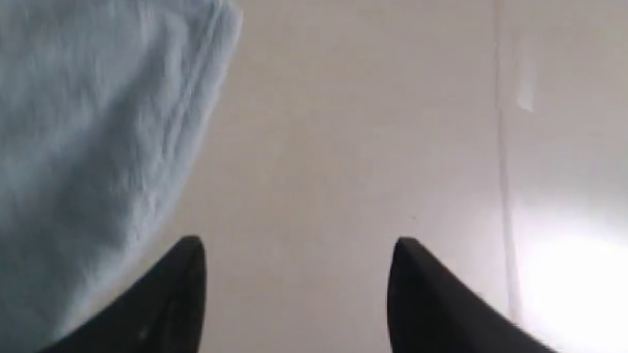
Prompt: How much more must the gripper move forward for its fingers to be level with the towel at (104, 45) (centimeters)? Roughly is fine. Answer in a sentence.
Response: To be level with the towel at (104, 45), the gripper must still advance 17 cm.

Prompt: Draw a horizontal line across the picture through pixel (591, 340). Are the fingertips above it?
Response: Yes.

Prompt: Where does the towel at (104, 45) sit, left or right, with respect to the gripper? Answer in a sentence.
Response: With respect to the fingers, the towel at (104, 45) is located on the left.

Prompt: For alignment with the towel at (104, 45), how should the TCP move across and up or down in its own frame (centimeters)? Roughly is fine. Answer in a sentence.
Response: The sideways and vertical offset from the gripper's axis to the towel at (104, 45) is 10 cm to the left and 2 cm up.

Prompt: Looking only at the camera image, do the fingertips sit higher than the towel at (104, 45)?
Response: No.

